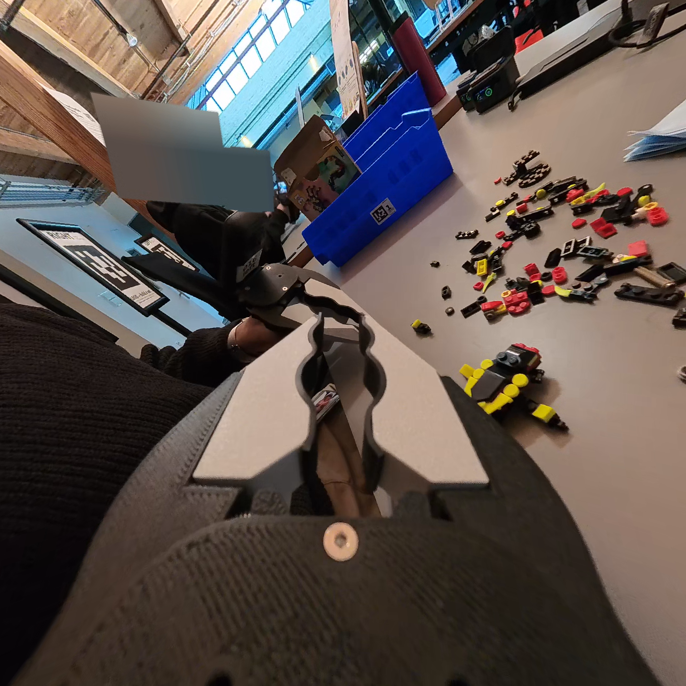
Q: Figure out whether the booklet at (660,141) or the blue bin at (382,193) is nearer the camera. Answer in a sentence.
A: Out of the blue bin at (382,193) and the booklet at (660,141), closest to the camera is the booklet.
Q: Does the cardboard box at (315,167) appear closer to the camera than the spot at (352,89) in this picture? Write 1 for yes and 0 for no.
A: 1
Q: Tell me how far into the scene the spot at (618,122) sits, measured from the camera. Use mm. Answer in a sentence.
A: The distance from the camera to the spot at (618,122) is 286 mm.
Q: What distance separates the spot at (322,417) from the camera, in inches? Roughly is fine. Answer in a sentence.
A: The camera is separated from the spot at (322,417) by 12 in.
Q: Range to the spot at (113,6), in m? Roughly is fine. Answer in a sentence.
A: From the viewpoint of this photo, the spot at (113,6) is 3.44 m away.
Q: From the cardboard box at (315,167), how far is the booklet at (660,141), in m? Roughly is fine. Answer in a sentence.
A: Measured in 3D, the distance from the cardboard box at (315,167) to the booklet at (660,141) is 0.50 m.
